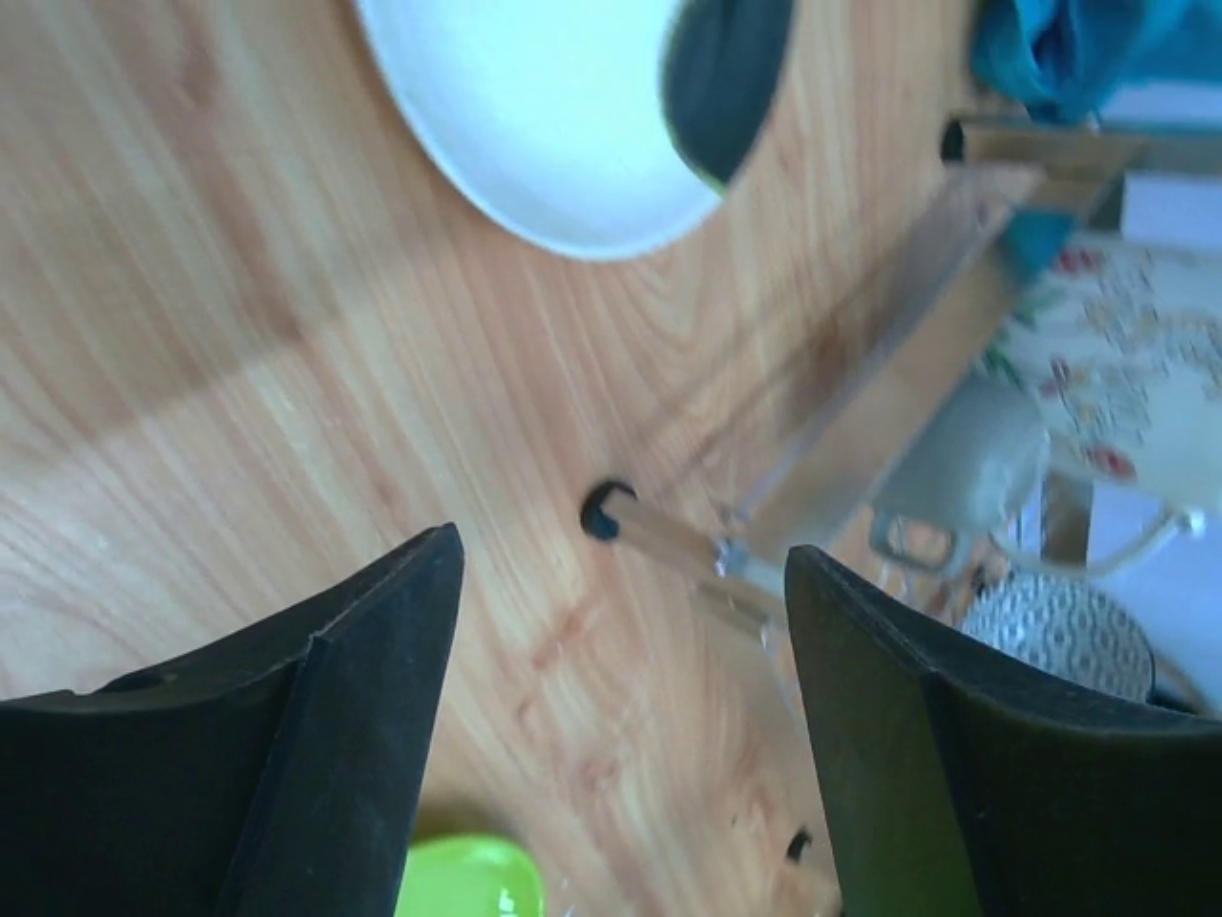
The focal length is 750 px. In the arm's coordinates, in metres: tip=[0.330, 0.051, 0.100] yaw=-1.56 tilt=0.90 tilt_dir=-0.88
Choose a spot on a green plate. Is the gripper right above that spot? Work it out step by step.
Green plate: at (464, 874)
Spot straight below the gripper: (394, 443)
Offset right in the picture ~ 0.009 m
Offset up in the picture ~ -0.170 m
Picture right, in the arm's axes = (cos(yaw), sin(yaw)) = (cos(-1.56), sin(-1.56)) = (0.011, -1.000)
Picture up, in the arm's axes = (-sin(yaw), cos(yaw)) = (1.000, 0.011)
Move = offset right * picture right + offset up * picture up = 0.009 * (0.011, -1.000) + (-0.170) * (1.000, 0.011) = (-0.170, -0.011) m
New position = tip + move = (0.330, 0.051) + (-0.170, -0.011) = (0.160, 0.040) m
Length of the move = sqrt((-0.170)**2 + (-0.011)**2) = 0.170 m
Lined up (within 0.02 m)? 0.170 >= 0.02, so no
